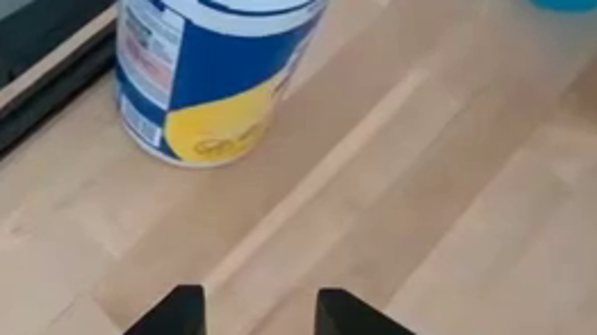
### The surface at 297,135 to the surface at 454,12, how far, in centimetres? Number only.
17.4

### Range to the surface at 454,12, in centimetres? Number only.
59.7

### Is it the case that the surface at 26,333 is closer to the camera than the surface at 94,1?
yes

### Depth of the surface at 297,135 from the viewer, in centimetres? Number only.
51.6

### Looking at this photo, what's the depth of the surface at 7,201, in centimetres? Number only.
44.3

